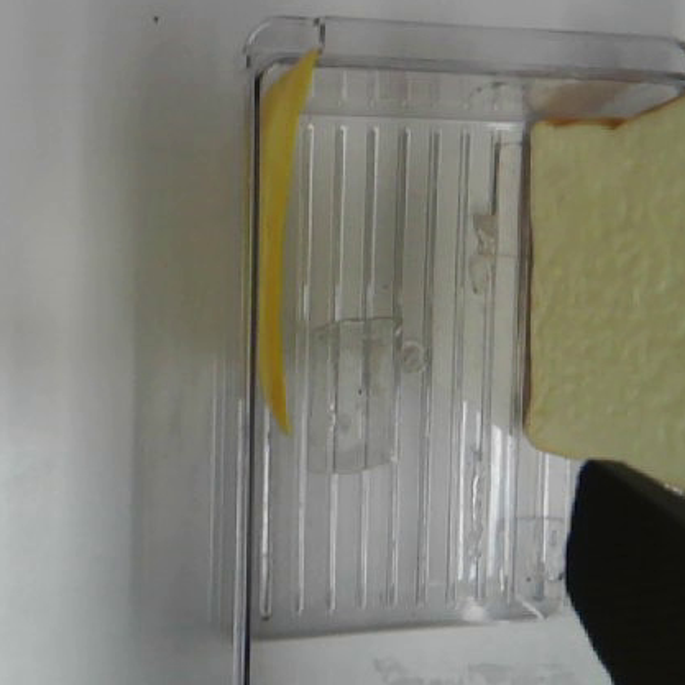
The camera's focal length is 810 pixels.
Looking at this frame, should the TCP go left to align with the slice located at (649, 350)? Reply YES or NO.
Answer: NO
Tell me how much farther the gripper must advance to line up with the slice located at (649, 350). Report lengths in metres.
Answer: Looks like 0.103 m.
